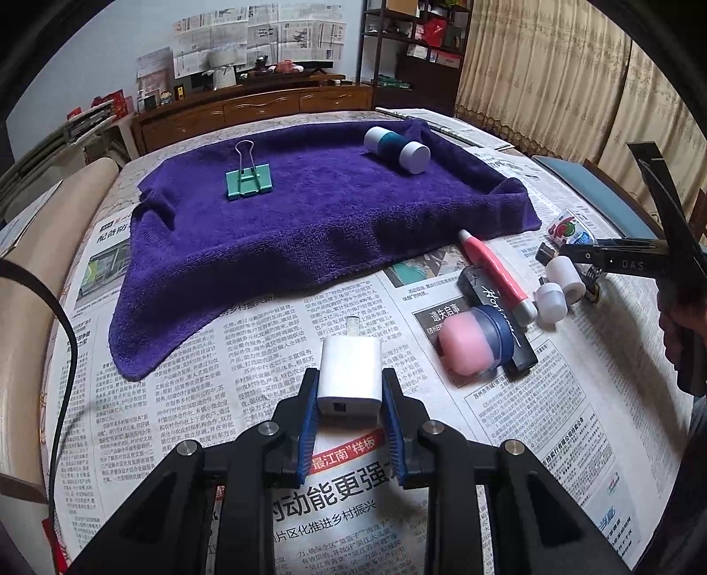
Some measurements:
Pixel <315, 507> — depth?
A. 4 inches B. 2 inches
A. 4 inches
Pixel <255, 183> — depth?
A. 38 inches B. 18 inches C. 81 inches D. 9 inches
D. 9 inches
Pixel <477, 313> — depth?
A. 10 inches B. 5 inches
B. 5 inches
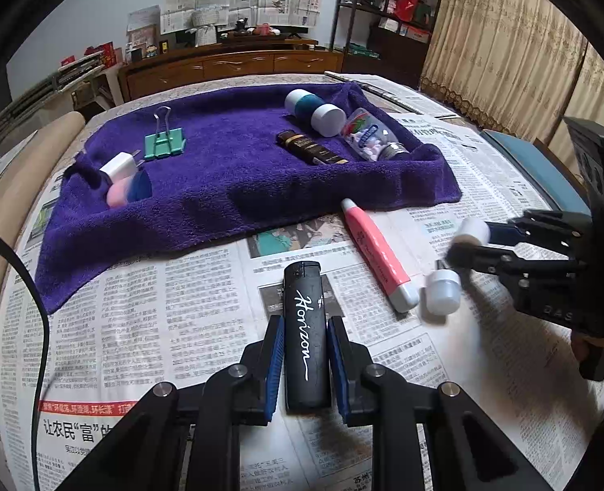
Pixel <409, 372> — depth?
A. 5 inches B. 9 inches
A. 5 inches
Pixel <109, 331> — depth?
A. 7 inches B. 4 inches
B. 4 inches
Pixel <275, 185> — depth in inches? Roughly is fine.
6 inches
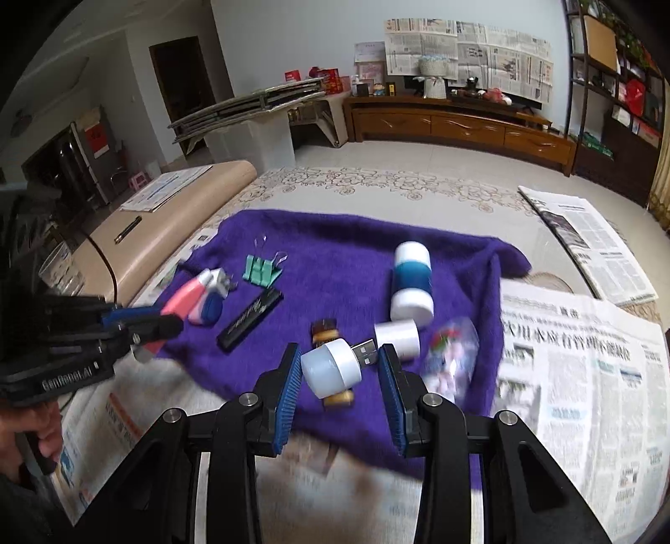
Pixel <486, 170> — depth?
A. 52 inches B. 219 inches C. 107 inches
A. 52 inches
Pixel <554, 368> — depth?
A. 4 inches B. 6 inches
B. 6 inches
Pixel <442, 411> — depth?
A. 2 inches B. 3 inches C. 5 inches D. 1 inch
B. 3 inches
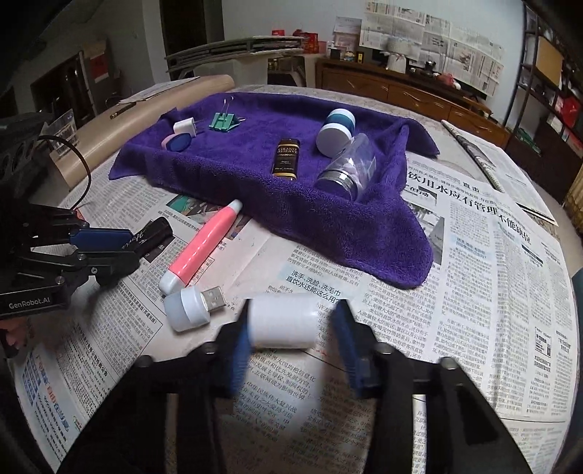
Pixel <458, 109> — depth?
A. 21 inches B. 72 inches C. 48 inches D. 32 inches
C. 48 inches
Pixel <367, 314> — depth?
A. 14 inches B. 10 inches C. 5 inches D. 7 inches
C. 5 inches
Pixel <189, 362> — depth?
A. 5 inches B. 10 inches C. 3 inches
C. 3 inches
